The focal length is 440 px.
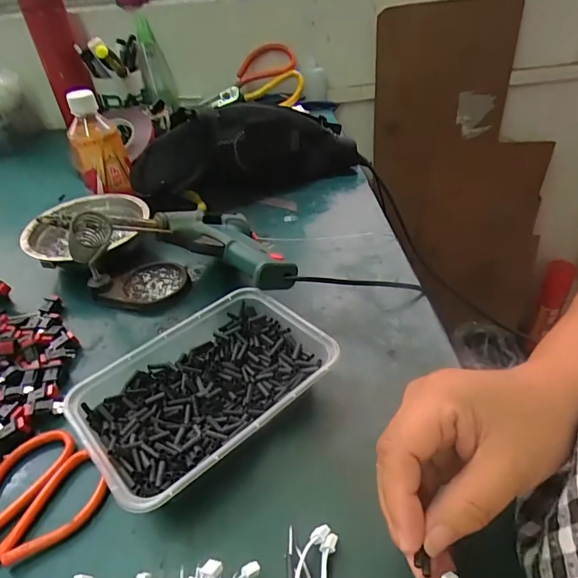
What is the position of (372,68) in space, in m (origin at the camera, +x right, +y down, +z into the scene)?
(0.153, -0.404, 0.810)

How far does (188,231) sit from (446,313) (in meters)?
0.786

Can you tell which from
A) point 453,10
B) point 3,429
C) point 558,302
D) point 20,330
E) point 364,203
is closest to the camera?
point 3,429

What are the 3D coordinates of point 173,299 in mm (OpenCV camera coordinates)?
(-109, 10, 419)

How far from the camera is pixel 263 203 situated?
55.4 cm

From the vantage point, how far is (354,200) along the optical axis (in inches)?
21.24

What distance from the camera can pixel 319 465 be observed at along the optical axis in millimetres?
276

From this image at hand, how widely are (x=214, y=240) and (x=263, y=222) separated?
11.4 cm

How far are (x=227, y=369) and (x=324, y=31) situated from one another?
0.578m

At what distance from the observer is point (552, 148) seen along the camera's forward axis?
32.47 inches

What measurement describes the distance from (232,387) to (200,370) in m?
0.027

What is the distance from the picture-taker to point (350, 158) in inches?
23.03

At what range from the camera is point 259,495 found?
0.891 ft

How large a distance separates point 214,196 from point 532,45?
0.582 metres

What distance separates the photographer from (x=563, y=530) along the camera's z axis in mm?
185

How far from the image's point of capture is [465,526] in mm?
187

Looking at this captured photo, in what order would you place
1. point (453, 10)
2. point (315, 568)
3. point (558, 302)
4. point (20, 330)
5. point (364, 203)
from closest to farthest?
point (315, 568) → point (20, 330) → point (364, 203) → point (453, 10) → point (558, 302)

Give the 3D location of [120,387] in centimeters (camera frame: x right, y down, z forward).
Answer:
(-11.9, 6.9, 31.1)

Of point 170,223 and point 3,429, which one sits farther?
point 170,223

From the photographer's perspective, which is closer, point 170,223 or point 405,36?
point 170,223

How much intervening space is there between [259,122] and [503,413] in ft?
1.459

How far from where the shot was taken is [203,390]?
0.317m

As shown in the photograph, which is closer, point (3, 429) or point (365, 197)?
point (3, 429)
